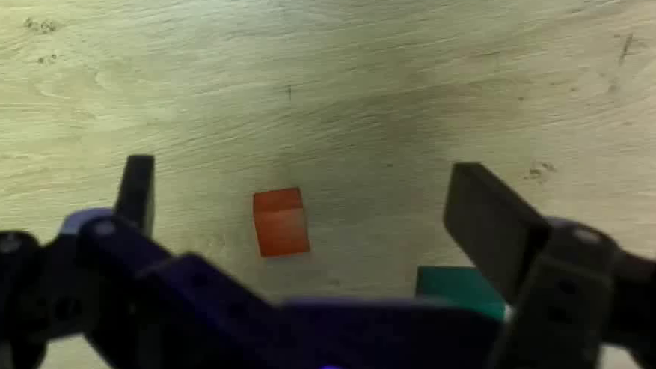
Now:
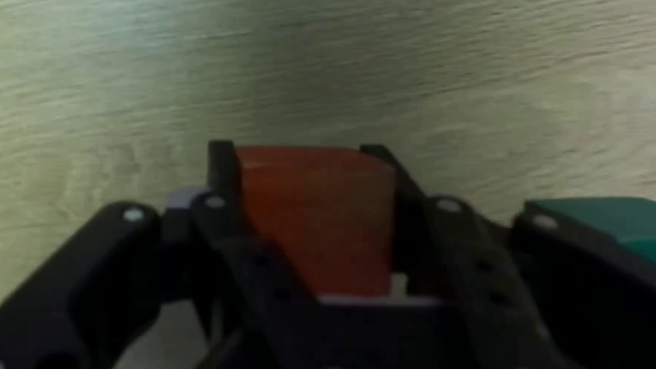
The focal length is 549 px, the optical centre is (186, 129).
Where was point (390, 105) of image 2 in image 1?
[348, 225]
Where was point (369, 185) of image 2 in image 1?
moved
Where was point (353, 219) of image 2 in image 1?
moved
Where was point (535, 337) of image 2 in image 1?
on the gripper
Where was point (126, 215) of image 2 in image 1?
on the gripper
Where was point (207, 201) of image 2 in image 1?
on the gripper
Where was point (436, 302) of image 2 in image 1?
on the gripper
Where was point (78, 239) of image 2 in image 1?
on the gripper
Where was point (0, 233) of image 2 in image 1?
hidden
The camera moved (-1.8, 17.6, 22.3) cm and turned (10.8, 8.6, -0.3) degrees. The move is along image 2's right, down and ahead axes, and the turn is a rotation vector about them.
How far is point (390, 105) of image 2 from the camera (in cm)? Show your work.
In image 1: (348, 225)
Lens distortion: small
Without the rotation = (348, 225) rotated by (-10.8, -8.6, 0.3) degrees = (267, 332)
Parallax in y = 332 - 105 = 227 px
Pixels from centre = 332 - 129 = 203 px
Depth = (focal length * move down - pixels from centre * move ahead) / parallax = (549 * 17.6 - 203 * 22.3) / 227 = (9662.4 - 4526.9) / 227 = 5135.5 / 227 = 22.6 cm
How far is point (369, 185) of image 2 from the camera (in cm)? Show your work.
In image 1: it moved, so can't triangulate
Depth ~ 13.7 cm
